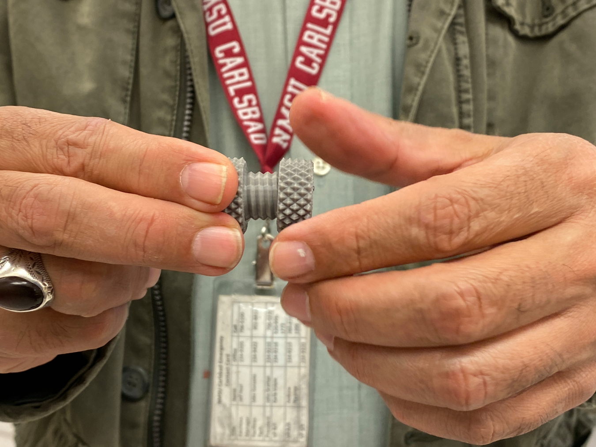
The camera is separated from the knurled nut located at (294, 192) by six inches.
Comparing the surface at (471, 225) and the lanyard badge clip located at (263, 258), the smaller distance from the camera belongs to the surface at (471, 225).
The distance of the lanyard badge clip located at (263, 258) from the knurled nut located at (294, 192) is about four inches.
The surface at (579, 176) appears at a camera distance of six inches.
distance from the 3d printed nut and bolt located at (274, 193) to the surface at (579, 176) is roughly four inches
